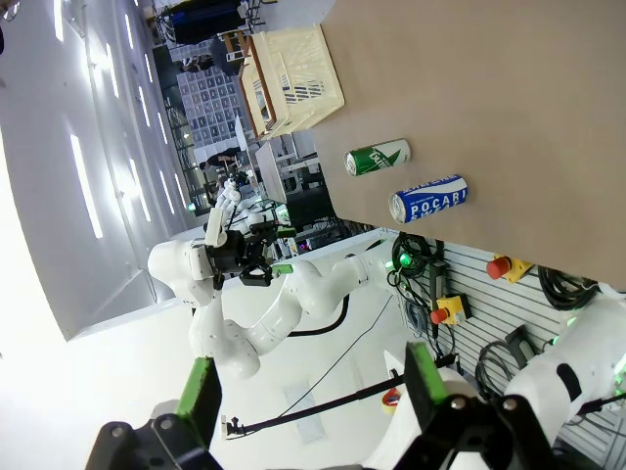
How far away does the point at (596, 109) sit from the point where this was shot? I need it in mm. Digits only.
293
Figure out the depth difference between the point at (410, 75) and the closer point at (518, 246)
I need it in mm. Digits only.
107
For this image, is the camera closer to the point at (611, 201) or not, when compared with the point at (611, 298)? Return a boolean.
True
